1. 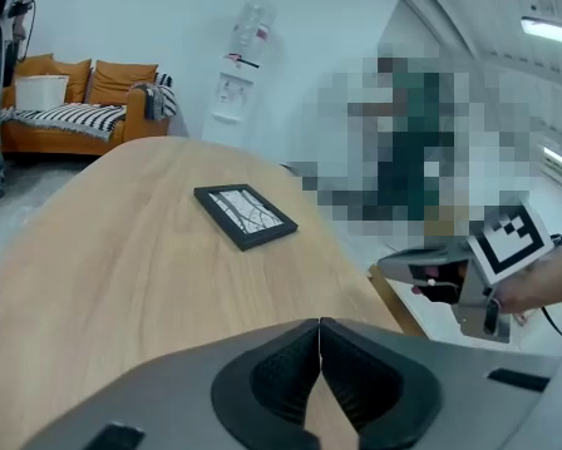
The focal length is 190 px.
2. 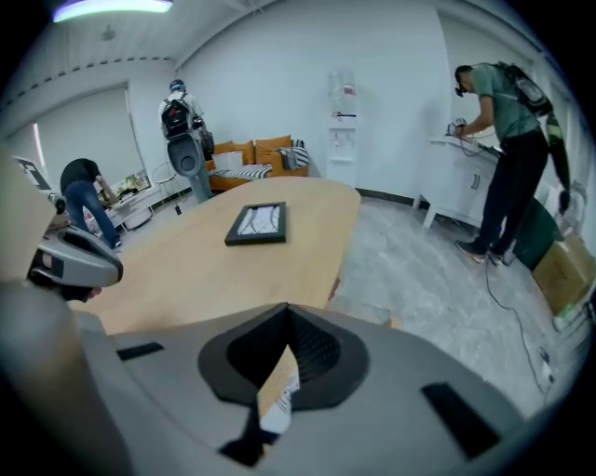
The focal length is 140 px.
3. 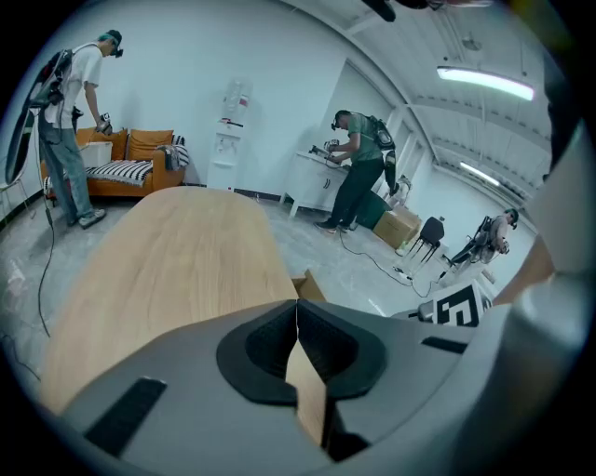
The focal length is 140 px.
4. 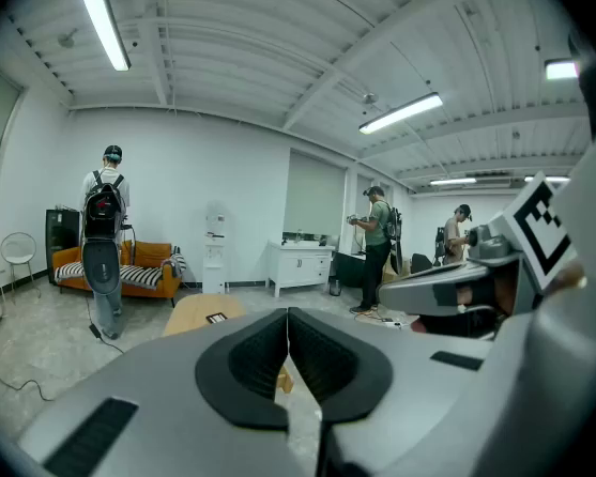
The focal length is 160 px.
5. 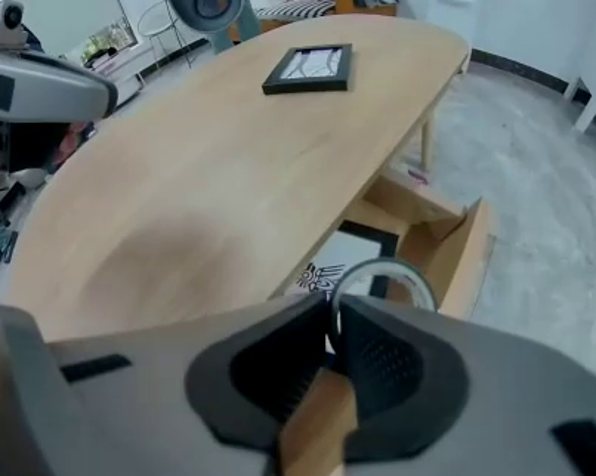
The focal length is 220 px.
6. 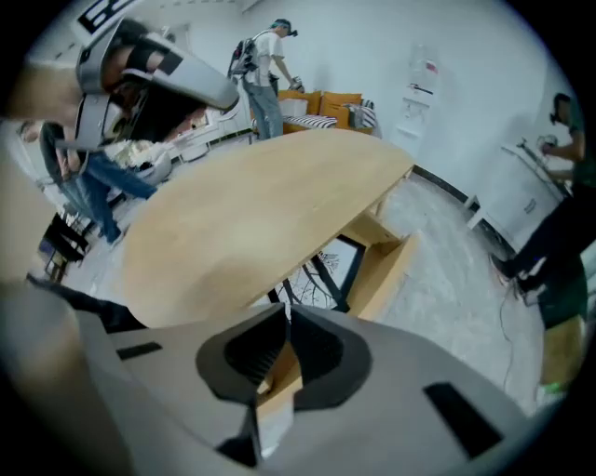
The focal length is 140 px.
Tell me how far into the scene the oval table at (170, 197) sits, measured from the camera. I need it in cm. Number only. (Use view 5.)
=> 20.9
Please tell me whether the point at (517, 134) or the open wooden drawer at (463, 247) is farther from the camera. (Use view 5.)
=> point at (517, 134)
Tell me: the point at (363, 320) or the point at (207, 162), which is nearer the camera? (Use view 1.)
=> point at (363, 320)
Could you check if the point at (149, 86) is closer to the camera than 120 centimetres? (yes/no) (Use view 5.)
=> no
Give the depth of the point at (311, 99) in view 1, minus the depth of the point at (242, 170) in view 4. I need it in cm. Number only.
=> -71.3
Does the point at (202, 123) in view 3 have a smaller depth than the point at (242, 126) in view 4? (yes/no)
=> yes
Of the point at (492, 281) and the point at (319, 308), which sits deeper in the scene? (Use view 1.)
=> point at (319, 308)
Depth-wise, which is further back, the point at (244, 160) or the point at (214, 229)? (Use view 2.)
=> point at (244, 160)
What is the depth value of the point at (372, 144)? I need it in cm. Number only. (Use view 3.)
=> 122.8
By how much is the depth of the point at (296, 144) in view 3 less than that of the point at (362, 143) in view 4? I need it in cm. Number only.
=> 125.8
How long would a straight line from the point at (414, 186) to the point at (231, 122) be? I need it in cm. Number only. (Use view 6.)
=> 315.3
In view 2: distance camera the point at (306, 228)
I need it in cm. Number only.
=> 27.6
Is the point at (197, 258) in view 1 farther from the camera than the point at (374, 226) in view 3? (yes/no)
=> no
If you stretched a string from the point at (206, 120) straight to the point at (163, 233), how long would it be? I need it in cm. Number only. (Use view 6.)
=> 329.7
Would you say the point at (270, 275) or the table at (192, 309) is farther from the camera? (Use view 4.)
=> point at (270, 275)
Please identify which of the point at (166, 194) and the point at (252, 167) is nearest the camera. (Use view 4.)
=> point at (166, 194)
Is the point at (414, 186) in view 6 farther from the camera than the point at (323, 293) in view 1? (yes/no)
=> yes
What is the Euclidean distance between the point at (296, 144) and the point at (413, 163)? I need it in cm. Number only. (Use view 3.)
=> 359.2
